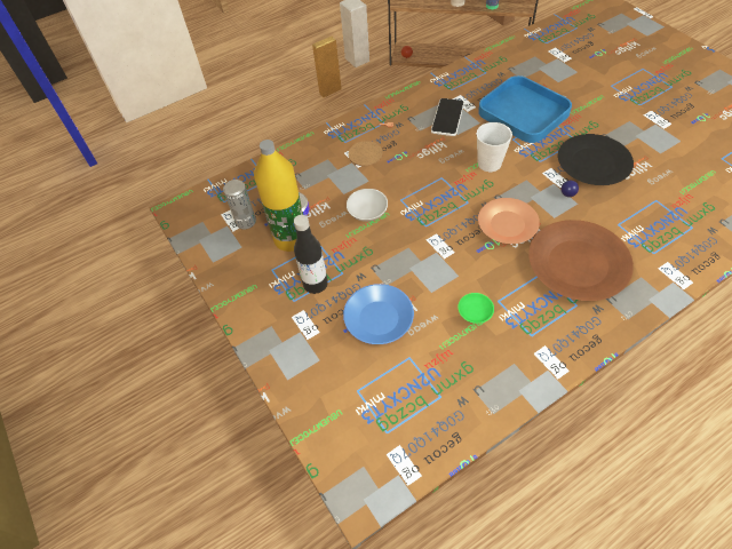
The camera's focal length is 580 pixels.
**Question:** How do the bowl located at 367,205 and the bottle located at 278,195 compare, which is closer to the camera?
**Answer:** That would be the bottle.

**Question:** What distance separates the cup located at 492,153 from the camera? In m, please.
**Answer:** About 1.5 m.

**Question:** i need the depth for the plate located at 508,221
In m, please.
**Answer:** Approximately 1.5 m.

**Question:** Estimate how far the plate located at 508,221 lies from the bowl located at 367,205 in the physical scene. In m, please.
**Answer:** Roughly 0.4 m.

**Question:** How far away from the viewer does pixel 468,212 sit? In m, please.
**Answer:** 1.5 m.

**Question:** how far away is pixel 515,239 from the camera in this shot
In m, please.
**Answer:** Close to 1.4 m.

**Question:** Give me the direct distance from the cup located at 492,153 to pixel 408,307. In m, please.
**Answer:** Close to 0.5 m.

